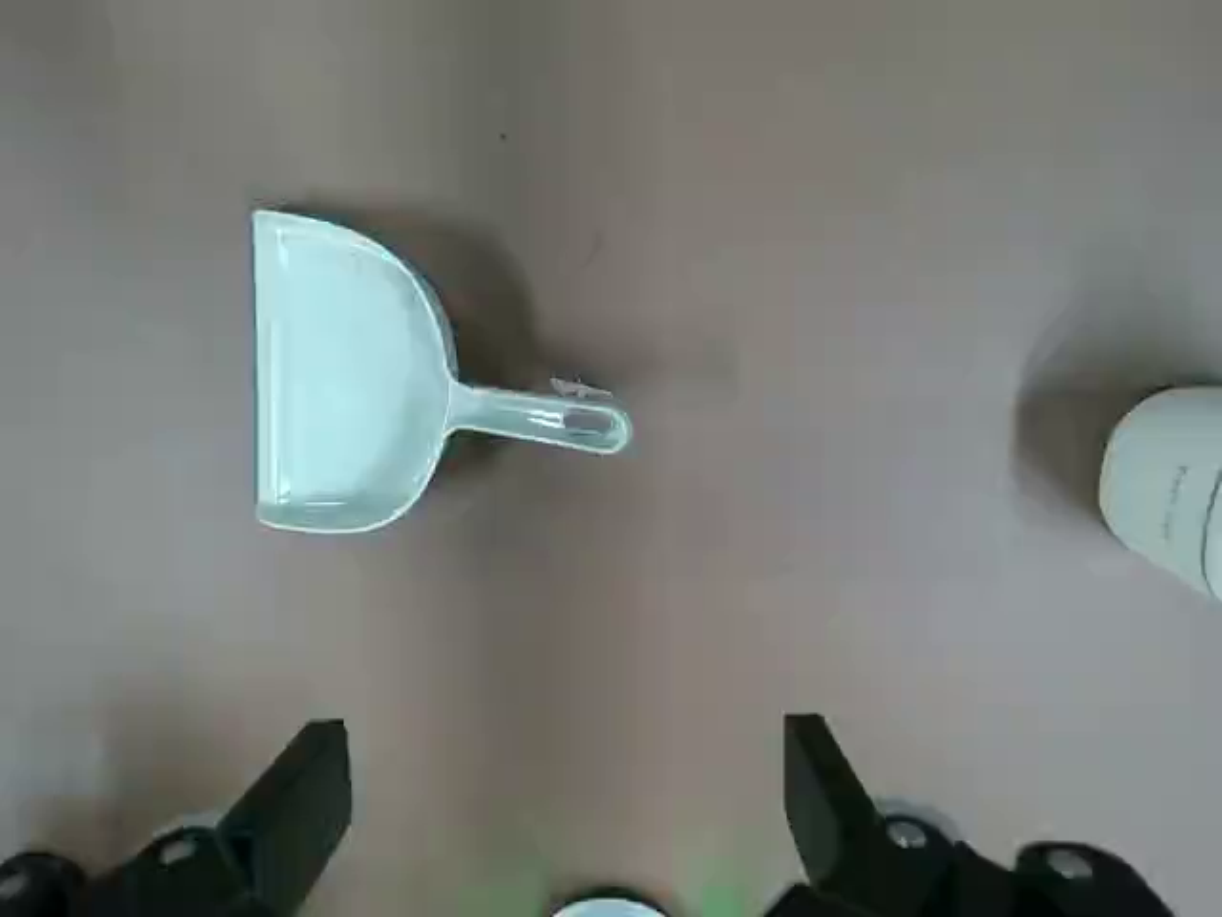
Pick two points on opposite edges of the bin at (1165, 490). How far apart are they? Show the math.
Real size ≈ 12.4 cm
Edges: (1159, 392), (1159, 566)
Size in pixels = 566 - 392 = 174 px
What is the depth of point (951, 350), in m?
0.534
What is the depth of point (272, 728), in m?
0.634
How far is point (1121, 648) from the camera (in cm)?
58.1
